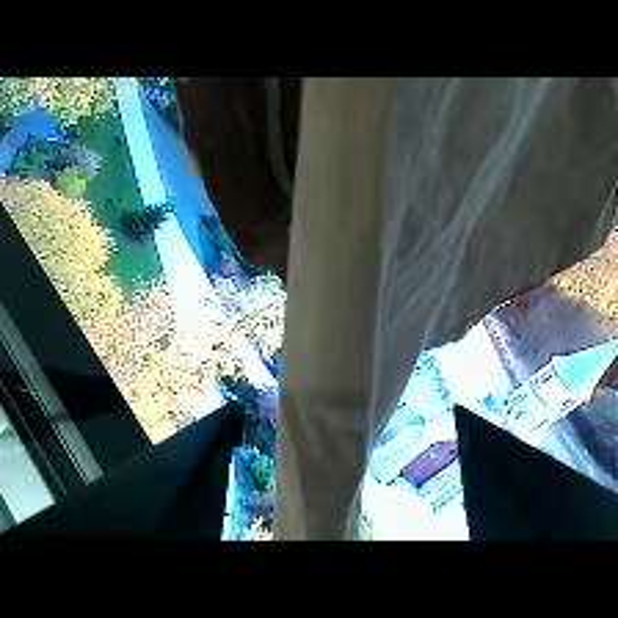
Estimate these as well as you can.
What's the range from the camera to the spot at (64, 451) (millimeters)? Digits only.
354

Which is farther away in this picture, the spot at (86, 509) or the spot at (23, 384)?
spot at (23, 384)

depth from camera for the spot at (75, 379)
Report lengths in millimeters. Digits only.
365

The spot at (97, 246) to the spot at (64, 451), how far (millimeters)? Digits only.
123

is the camera less than 800mm away from the spot at (246, 390)
Write 1 for yes and 0 for no.
1

